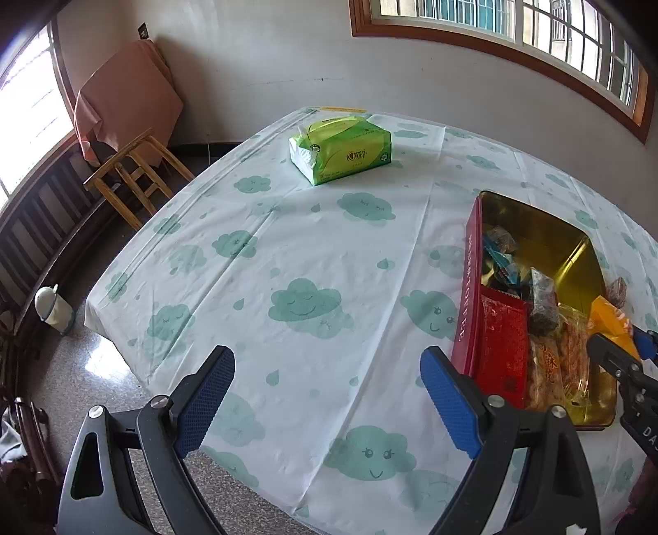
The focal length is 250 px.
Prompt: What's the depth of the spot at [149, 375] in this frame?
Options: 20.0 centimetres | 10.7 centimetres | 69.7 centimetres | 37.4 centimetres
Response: 20.0 centimetres

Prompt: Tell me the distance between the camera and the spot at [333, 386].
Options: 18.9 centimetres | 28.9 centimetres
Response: 18.9 centimetres

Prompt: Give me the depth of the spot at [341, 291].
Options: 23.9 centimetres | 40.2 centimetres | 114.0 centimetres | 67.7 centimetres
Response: 23.9 centimetres

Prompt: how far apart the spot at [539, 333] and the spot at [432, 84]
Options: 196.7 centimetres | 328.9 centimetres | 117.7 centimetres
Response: 117.7 centimetres

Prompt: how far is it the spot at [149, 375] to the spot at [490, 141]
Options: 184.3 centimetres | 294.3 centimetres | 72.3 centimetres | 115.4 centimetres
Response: 72.3 centimetres

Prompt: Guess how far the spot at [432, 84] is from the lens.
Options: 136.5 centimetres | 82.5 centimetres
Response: 82.5 centimetres

